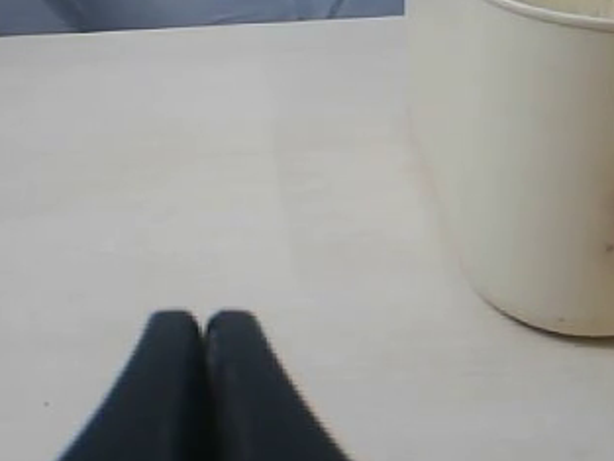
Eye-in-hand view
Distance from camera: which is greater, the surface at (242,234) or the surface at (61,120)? surface at (61,120)
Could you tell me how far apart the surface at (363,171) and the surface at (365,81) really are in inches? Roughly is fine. 4
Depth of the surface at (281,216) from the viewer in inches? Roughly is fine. 20
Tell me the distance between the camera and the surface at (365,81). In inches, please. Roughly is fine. 25
